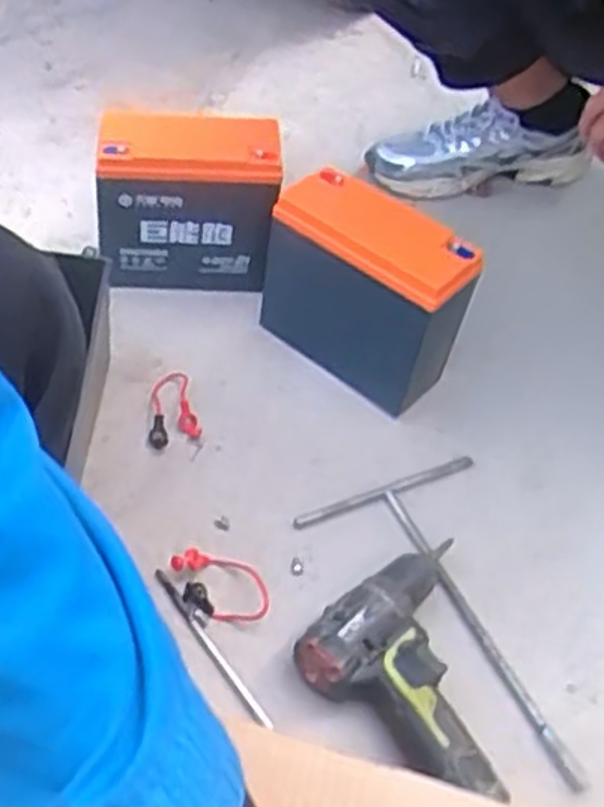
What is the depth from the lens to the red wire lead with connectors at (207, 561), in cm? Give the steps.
Opposite edges: (191, 546), (258, 622)
Physical size across the line of sight ≈ 8.3 cm
Apparent size = √((258 - 191)² + (622 - 546)²) = 101 px
Focal length ≈ 920 px
Depth = focal length · physical size / apparent size = 920 · 8.3 / 101 = 75.6 cm
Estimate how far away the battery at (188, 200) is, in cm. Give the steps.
Opposite edges: (95, 181), (282, 181)
Physical size across the line of sight ≈ 19.5 cm
Apparent size = 282 - 95 = 187 px
Depth = focal length · physical size / apparent size = 920 · 19.5 / 187 = 95.9 cm
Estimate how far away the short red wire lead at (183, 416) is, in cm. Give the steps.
Opposite edges: (166, 372), (166, 446)
Physical size across the line of sight ≈ 7.1 cm
Apparent size = 446 - 372 = 74 px
Depth = focal length · physical size / apparent size = 920 · 7.1 / 74 = 88.3 cm
